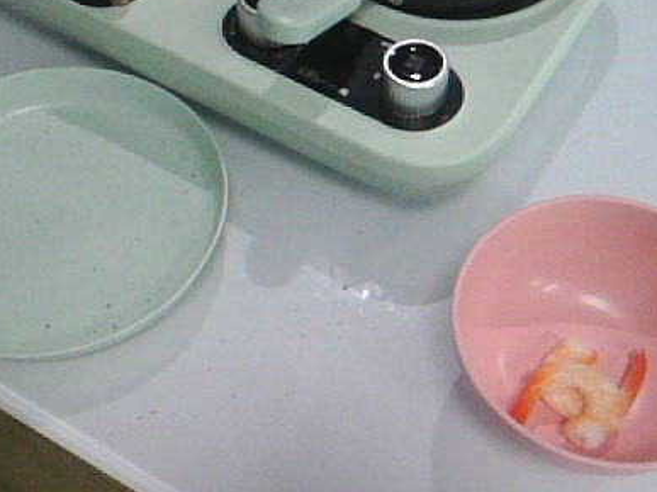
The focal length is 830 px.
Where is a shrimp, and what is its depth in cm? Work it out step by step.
Position in the image: (593, 404)
Opposite edges: (540, 365), (628, 409)
Span in pixels = sqrt((628 - 540)**2 + (409 - 365)**2) = 98 px
Physical span ~ 4.4 cm
Depth = focal length * physical span / span in pixels = 830 * 4.4 / 98 = 37.3 cm
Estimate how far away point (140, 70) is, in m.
0.464
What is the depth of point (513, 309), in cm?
40.8
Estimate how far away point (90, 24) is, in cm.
45.3
